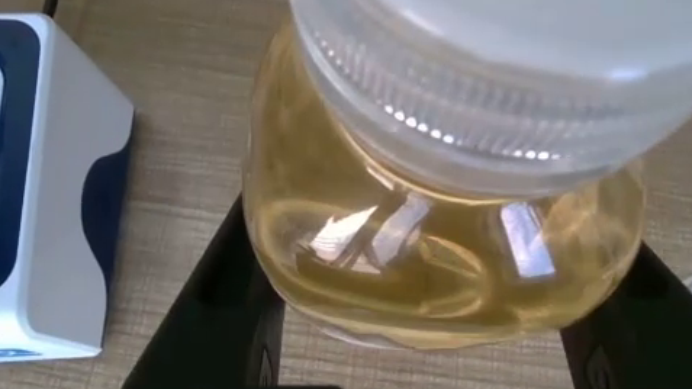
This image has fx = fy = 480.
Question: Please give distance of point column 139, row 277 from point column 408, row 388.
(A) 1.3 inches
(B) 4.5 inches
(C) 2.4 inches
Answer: (B) 4.5 inches

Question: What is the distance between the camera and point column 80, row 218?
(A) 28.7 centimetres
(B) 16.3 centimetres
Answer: (B) 16.3 centimetres

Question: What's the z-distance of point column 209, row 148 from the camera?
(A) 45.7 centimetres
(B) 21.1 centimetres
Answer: (B) 21.1 centimetres

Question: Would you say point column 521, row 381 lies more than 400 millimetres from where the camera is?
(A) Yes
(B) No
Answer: (B) No

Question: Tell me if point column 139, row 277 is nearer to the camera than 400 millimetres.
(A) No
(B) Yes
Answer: (B) Yes

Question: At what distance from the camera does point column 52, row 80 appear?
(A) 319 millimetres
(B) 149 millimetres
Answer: (B) 149 millimetres

